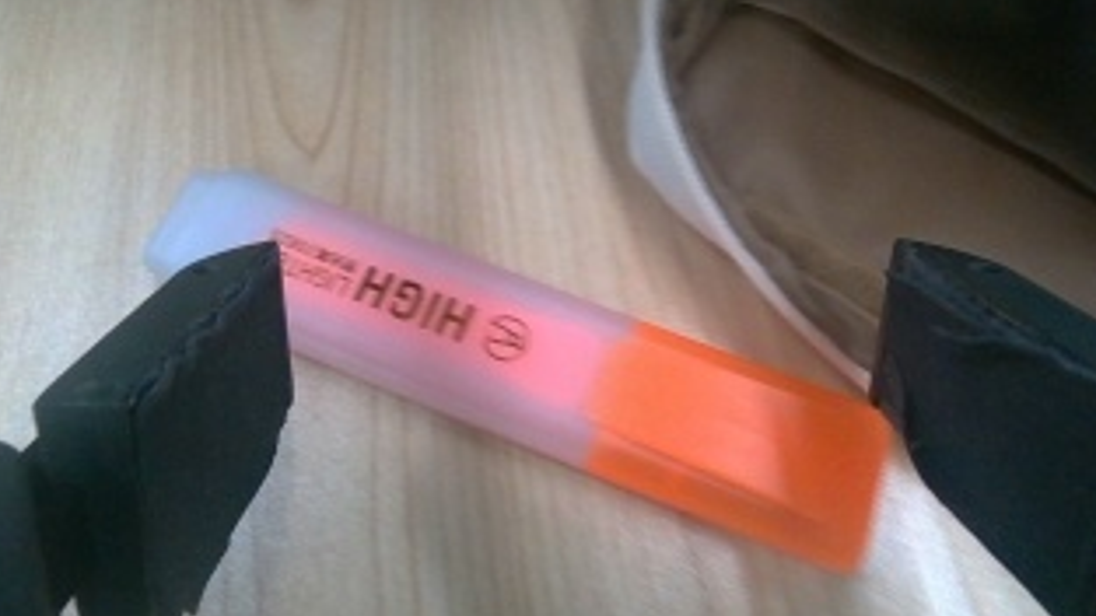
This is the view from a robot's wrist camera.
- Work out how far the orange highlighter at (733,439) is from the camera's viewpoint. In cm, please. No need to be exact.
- 11 cm
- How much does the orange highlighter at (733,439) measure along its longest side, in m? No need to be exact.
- 0.12 m
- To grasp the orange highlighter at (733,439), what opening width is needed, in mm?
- 24 mm
